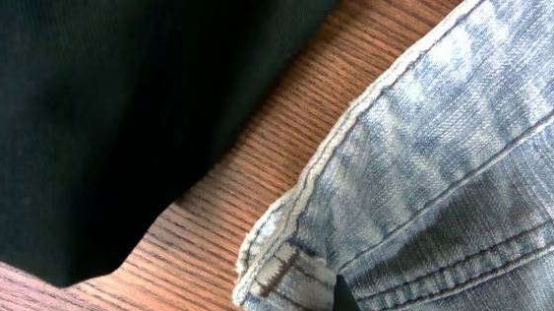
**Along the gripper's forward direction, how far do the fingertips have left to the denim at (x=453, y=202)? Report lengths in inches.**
0.5

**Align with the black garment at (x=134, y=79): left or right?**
left

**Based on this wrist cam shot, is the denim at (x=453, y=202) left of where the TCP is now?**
No

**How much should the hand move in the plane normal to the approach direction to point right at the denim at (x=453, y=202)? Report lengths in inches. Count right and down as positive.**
(1.8, -0.9)

